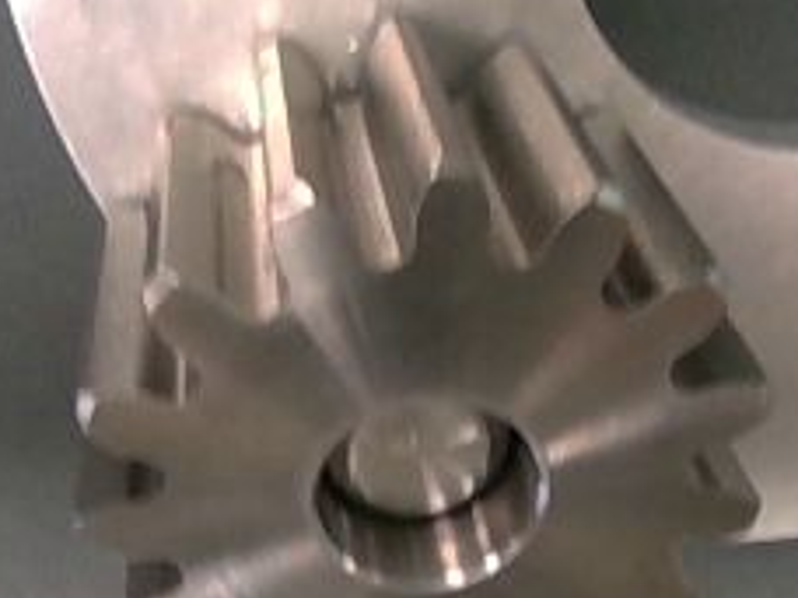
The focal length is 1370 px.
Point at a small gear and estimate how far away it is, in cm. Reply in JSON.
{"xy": [421, 382], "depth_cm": 9.1}
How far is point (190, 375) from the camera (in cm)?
9.1
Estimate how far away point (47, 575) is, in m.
0.15
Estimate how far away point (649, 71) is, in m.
0.12
